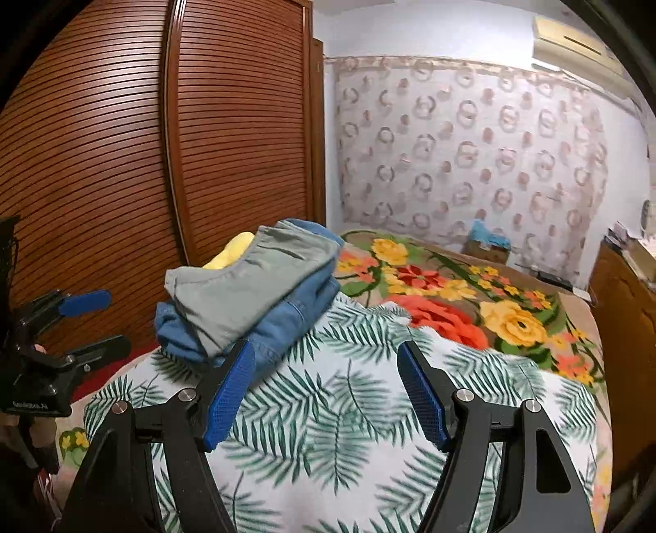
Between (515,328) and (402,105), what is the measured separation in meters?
1.71

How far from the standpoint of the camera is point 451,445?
6.6cm

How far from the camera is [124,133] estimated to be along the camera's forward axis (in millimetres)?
521

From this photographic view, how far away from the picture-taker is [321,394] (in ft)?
1.18

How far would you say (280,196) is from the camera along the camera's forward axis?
114.4 cm

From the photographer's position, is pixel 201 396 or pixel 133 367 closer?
pixel 201 396

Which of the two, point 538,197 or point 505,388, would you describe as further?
point 538,197

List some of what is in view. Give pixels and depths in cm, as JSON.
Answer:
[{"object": "floral blanket", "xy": [472, 295], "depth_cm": 95.8}]

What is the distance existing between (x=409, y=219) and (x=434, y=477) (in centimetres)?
202.6

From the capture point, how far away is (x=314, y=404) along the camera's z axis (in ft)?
1.13

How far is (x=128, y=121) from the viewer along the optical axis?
0.52 meters

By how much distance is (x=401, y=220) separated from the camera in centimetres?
206.7

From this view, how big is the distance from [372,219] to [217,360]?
2074 millimetres

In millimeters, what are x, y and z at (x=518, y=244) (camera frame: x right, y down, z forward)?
(1479, -304, 1579)

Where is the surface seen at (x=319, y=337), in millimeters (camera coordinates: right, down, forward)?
(-10, 97, 466)

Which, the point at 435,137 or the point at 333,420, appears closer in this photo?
the point at 333,420

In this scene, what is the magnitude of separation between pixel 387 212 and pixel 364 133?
27.59 inches

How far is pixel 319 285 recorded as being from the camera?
1.397 ft
